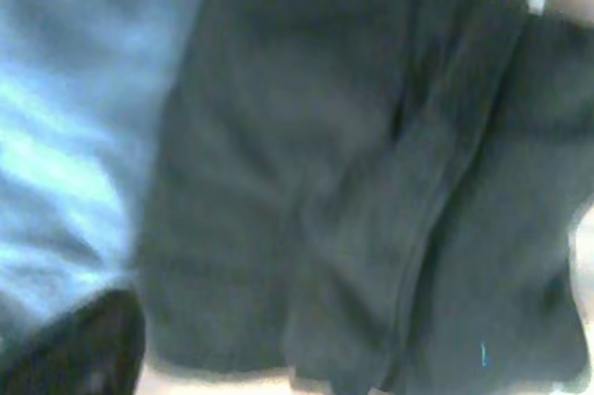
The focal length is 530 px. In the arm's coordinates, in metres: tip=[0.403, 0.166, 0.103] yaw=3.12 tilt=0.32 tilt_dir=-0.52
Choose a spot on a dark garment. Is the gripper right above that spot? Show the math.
Dark garment: pixel (397, 143)
Going straight down, the gripper lands at: (440, 177)
Offset right in the picture ≈ -0.013 m
Offset up in the picture ≈ 0.009 m
Picture right, in the arm's axes = (cos(yaw), sin(yaw)) = (cos(3.12), sin(3.12)) = (-1.000, 0.022)
Picture up, in the arm's axes = (-sin(yaw), cos(yaw)) = (-0.022, -1.000)
Move = offset right * picture right + offset up * picture up = -0.013 * (-1.000, 0.022) + 0.009 * (-0.022, -1.000) = (0.013, -0.009) m
Target = tip + move = (0.403, 0.166) + (0.013, -0.009) = (0.416, 0.157) m
Length of the move = sqrt(0.013^2 + (-0.009)^2) = 0.016 m
Lined up (within 0.02 m)? 0.016 < 0.02, so yes
